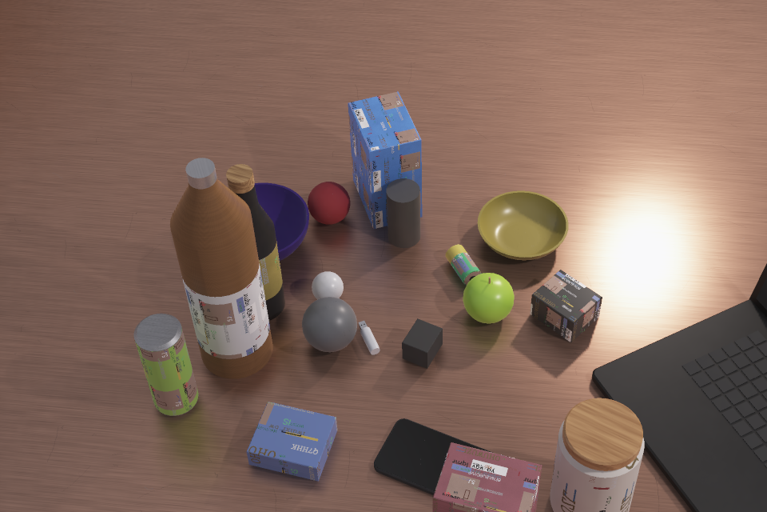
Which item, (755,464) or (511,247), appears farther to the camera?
(511,247)

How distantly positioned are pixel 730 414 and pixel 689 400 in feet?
0.16

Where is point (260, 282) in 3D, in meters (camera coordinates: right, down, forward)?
(-0.140, 0.030, 1.366)

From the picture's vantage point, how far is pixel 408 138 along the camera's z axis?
1.50 m

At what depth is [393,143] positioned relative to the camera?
1499 millimetres

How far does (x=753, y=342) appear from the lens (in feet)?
4.73

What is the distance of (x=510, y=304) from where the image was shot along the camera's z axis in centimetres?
146.1

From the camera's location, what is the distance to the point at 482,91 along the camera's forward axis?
5.818 ft

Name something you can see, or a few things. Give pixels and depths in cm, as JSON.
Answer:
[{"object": "bottle", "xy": [221, 274], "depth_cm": 130.1}, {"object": "ball", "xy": [328, 202], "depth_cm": 156.5}]

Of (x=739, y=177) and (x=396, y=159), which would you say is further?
(x=739, y=177)

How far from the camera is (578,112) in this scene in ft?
5.70

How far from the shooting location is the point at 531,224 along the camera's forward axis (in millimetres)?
1590

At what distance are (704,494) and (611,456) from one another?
180 millimetres

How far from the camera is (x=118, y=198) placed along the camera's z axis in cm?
165.1

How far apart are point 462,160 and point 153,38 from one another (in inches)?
21.70

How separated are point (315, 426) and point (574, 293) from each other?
357 mm

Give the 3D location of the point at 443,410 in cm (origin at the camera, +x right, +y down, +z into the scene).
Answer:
(7.0, 18.0, 140.6)

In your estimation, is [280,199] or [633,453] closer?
[633,453]
